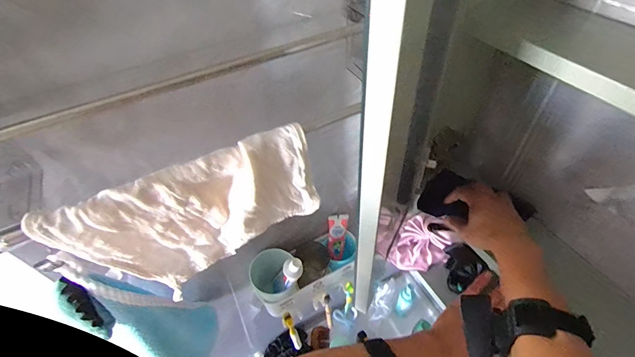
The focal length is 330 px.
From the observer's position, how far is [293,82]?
0.376 meters

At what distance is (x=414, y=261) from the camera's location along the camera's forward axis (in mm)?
625

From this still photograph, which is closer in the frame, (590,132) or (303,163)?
(303,163)

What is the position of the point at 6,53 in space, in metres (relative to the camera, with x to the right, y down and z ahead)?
(-0.232, -0.093, 0.244)

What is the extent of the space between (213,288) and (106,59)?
0.424 meters

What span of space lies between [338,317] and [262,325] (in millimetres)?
220

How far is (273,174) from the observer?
307mm

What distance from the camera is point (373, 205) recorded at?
267 millimetres

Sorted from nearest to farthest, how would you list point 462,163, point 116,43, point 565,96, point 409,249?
point 116,43 < point 565,96 < point 462,163 < point 409,249

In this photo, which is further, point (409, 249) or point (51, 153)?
point (409, 249)

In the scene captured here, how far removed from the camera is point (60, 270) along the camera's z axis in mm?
290

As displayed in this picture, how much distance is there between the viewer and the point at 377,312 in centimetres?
89.8

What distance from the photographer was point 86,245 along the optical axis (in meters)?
0.256

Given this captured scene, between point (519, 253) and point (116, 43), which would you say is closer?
point (116, 43)

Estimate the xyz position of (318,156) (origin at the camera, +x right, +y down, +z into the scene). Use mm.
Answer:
(2, -34, 495)

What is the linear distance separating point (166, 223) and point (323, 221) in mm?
347

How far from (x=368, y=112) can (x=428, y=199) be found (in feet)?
1.170

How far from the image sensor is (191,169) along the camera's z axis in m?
0.266

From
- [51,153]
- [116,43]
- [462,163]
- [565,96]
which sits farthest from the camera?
[462,163]

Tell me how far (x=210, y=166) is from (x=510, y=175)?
0.442m

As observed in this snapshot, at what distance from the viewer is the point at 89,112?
248 millimetres

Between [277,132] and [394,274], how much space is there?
2.528ft

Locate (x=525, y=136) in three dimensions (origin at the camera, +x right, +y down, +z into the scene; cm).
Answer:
(28.9, -5.8, 45.4)
